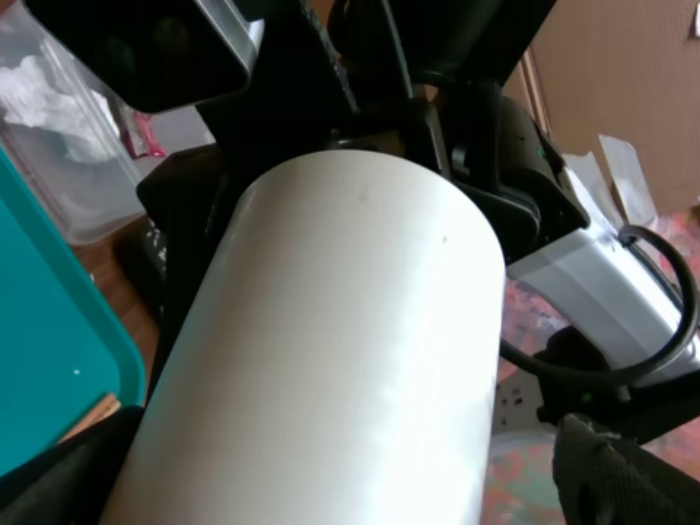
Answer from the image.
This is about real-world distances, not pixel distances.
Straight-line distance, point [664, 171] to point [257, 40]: 90.8 centimetres.
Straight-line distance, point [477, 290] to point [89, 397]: 39.5 centimetres.
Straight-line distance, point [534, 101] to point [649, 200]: 27.5 centimetres.
